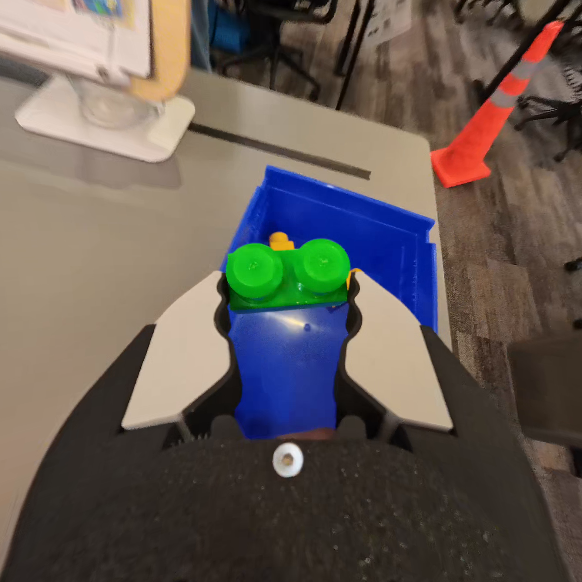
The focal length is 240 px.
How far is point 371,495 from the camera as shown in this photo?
0.146 feet

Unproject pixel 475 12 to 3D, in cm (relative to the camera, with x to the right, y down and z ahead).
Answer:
(222.7, -336.7, 295.3)

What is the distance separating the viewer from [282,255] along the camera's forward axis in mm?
129

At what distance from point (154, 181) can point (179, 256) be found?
138 mm

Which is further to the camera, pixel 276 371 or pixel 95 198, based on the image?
pixel 95 198

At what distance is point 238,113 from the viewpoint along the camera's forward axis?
18.30 inches

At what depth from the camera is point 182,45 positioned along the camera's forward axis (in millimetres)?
252

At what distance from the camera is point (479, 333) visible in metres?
1.202

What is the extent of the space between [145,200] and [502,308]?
5.364ft

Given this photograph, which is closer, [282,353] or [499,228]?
[282,353]

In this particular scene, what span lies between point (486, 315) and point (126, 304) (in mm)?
1540

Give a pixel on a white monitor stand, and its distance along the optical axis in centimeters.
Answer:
(104, 126), 38.6 centimeters

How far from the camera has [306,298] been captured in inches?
5.00

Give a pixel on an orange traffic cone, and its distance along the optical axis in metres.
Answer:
[491,110], 1.268 metres

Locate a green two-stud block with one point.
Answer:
(287,277)

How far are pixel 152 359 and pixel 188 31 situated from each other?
1.108ft

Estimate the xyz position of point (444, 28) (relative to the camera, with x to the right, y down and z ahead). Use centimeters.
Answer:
(164.0, -281.1, 261.3)

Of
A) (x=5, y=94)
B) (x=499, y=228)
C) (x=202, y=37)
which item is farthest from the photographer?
(x=499, y=228)

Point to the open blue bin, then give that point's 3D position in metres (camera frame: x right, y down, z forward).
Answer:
(393, 229), at (0.134, -0.080, 0.318)

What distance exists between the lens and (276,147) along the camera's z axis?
44.6cm

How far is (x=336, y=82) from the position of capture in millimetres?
1859

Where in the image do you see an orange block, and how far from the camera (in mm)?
(281,241), 328 mm
